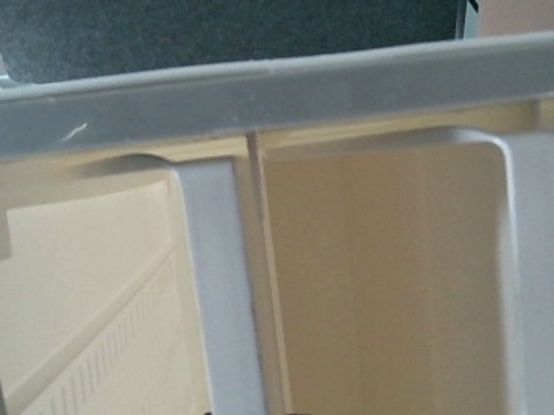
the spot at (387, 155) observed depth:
8 in
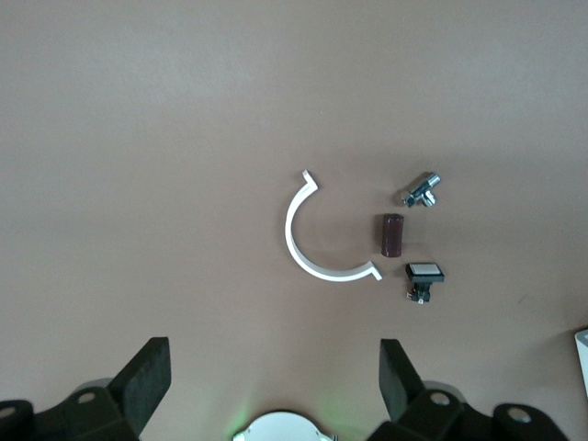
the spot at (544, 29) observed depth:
18 in
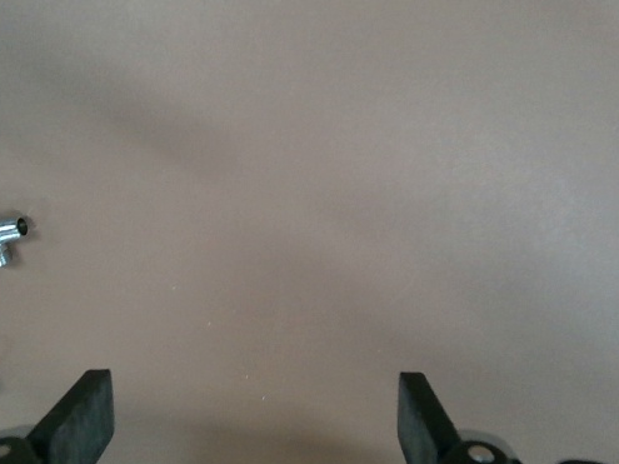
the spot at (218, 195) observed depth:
15 in
